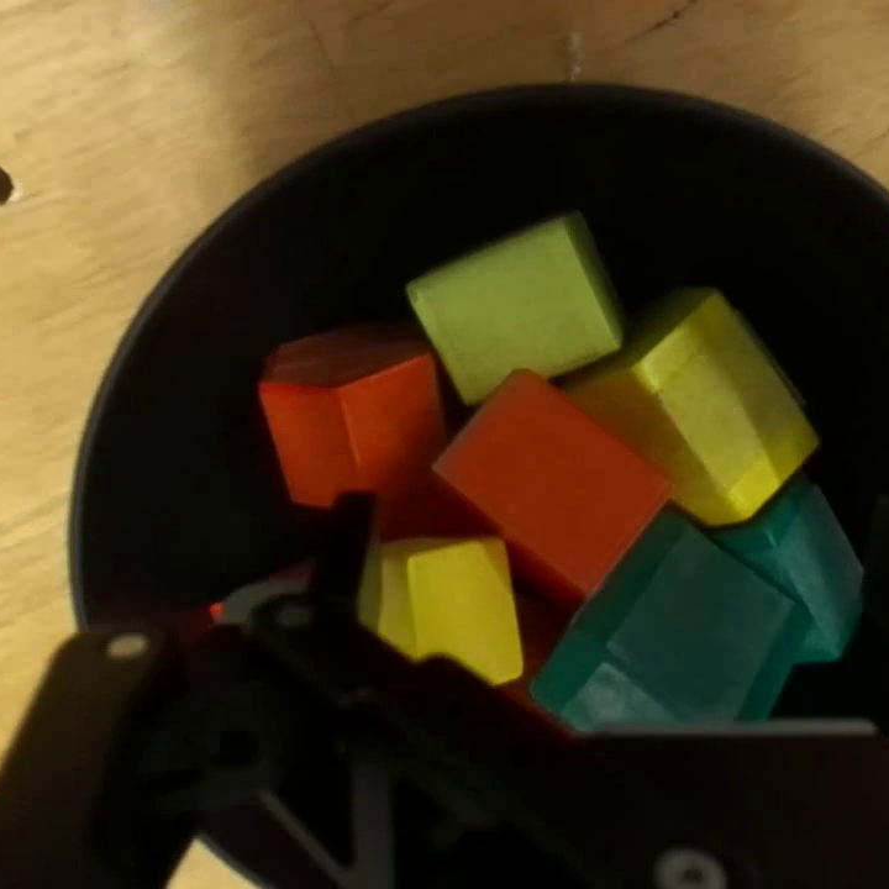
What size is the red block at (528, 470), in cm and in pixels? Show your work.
True size ≈ 3.8 cm
Endpoints: (469, 422), (626, 552)
Apparent size = √((626 − 469)² + (552 − 422)²) = 204 px
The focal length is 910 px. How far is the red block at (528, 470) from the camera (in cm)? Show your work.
Depth = focal length × true size ÷ apparent size = 910 × 3.8 ÷ 204 = 17.0 cm
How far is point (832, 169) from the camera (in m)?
0.146
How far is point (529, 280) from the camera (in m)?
0.169
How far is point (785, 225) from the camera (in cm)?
16.2
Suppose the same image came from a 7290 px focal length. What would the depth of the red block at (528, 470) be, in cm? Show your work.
Depth = focal length × true size ÷ apparent size = 7290 × 3.8 ÷ 204 = 135.8 cm
